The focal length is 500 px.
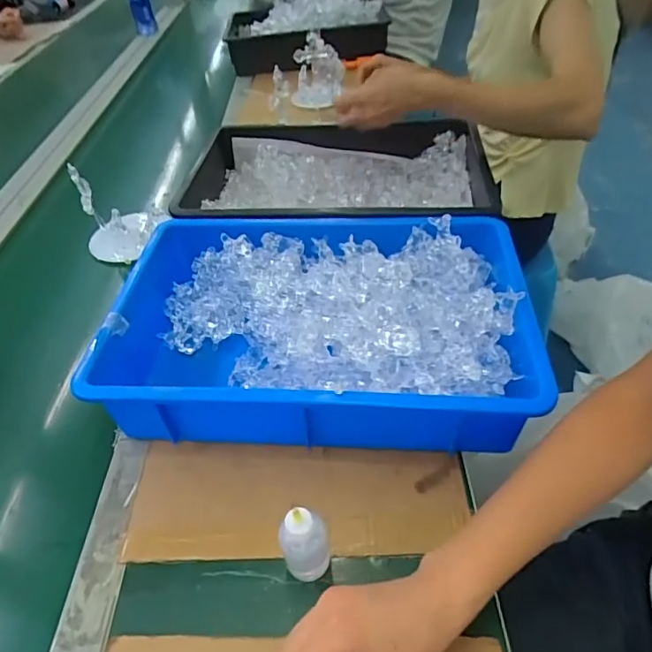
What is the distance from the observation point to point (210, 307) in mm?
586

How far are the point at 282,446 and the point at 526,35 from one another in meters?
0.792

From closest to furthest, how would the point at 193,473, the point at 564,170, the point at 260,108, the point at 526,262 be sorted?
the point at 193,473 < the point at 564,170 < the point at 526,262 < the point at 260,108

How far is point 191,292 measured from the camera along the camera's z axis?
1.966 feet

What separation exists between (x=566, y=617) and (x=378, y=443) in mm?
250

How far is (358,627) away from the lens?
0.296 m

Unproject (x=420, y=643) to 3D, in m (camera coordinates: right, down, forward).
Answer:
(0.056, 0.190, 0.300)

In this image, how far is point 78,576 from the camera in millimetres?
416

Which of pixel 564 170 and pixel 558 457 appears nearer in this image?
pixel 558 457

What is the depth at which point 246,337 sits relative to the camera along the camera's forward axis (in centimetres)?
56.9

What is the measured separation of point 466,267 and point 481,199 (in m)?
0.228

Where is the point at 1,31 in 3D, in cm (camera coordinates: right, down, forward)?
(-124.3, -112.8, 192.0)

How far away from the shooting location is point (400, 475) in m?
0.457

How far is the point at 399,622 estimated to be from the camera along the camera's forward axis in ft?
0.993

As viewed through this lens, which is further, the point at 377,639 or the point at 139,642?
the point at 139,642

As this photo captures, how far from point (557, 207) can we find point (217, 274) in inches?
27.61

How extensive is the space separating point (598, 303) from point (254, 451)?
1.175 m

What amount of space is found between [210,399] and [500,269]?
35.6 cm

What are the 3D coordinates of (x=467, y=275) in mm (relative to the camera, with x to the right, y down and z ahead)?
(149, -53, 525)

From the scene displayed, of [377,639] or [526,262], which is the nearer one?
[377,639]

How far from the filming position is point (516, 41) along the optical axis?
2.759 ft

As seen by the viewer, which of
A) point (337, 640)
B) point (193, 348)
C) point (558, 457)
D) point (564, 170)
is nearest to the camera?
point (337, 640)

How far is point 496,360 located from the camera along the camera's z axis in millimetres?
471
